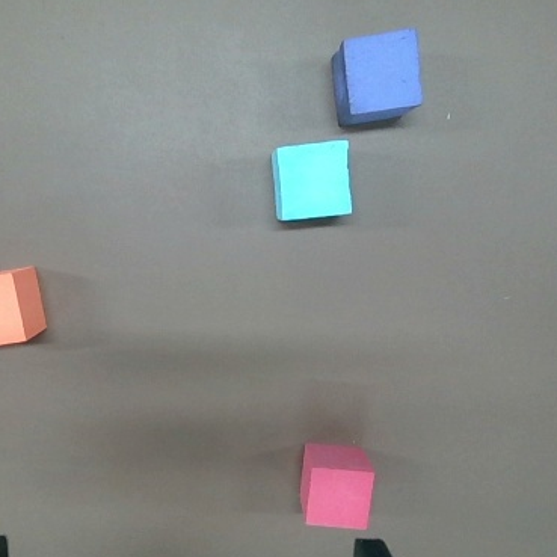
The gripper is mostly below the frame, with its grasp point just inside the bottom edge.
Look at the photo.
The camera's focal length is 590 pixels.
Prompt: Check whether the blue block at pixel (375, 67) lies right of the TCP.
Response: yes

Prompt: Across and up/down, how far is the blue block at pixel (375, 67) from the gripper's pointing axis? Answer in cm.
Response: right 13.3 cm and up 24.5 cm

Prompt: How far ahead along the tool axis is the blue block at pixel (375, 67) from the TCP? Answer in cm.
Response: ~32.2 cm

